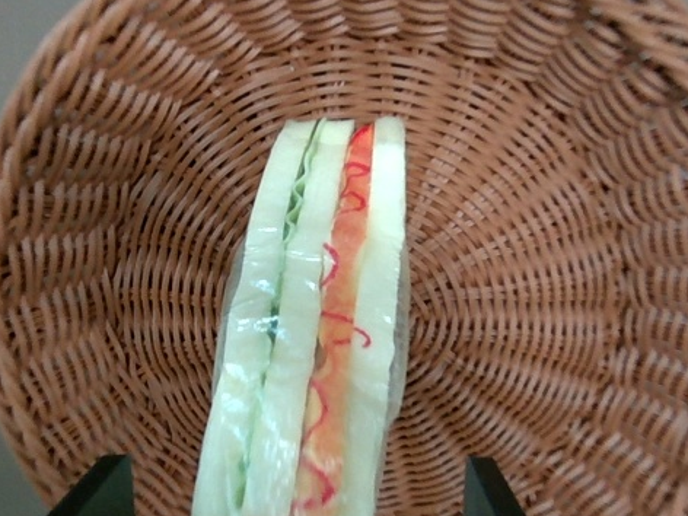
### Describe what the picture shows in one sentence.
A layered sandwich in clear plastic wrap lies in a round brown wicker basket, with two dark gripper tips visible at the bottom edge.

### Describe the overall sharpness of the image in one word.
Soft

### Roughly how far is the reddish-brown wicker basket at 575,217 from the point at 280,378 in the actual scene? Give it in cm.
14 cm.

### Please tell me the depth of the point at 518,28 as seen from the camera. Give it in cm.
20 cm.

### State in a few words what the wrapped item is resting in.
In a wicker basket

### What depth does the camera see the sandwich at 303,366 at? Give it in cm.
16 cm.

